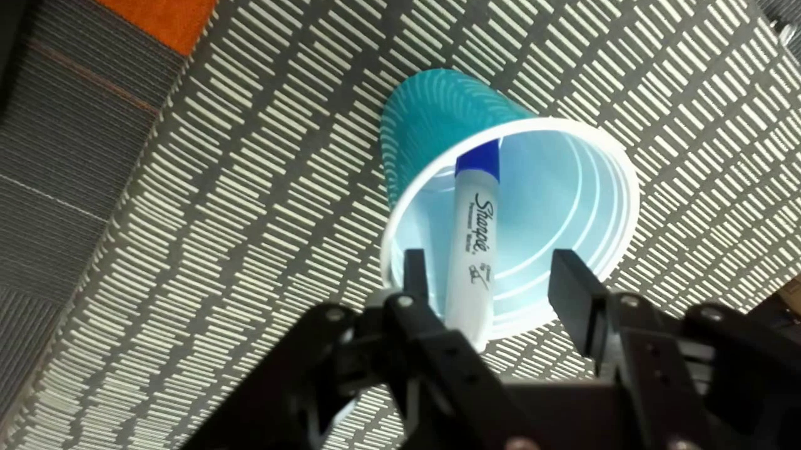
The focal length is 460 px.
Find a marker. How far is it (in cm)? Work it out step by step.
Pixel: (474, 237)
Edge pixels: (452, 243), (495, 247)
Apparent span = √((495 − 452)² + (247 − 243)²) = 43 px
Physical span ≈ 1.8 cm
Distance = focal length × physical span / apparent span = 460 × 1.8 / 43 = 19.3 cm
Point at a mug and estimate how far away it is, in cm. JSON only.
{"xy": [438, 112], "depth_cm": 18.4}
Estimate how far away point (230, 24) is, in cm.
21.6
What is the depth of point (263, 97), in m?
0.236
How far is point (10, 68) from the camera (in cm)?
68.2
